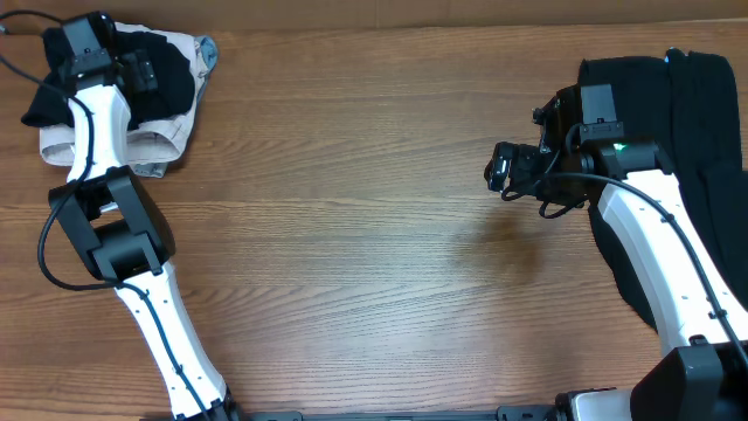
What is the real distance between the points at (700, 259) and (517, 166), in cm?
28.0
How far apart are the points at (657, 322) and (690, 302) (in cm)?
4.3
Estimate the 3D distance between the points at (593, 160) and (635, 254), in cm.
10.6
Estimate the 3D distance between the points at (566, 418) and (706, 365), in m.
0.331
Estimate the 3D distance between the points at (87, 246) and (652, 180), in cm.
60.6
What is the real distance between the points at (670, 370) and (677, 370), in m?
0.010
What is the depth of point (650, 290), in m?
0.483
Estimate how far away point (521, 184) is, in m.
0.708
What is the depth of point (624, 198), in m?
0.510
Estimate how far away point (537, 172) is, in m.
0.698
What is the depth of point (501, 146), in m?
0.724
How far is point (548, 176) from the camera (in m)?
0.672
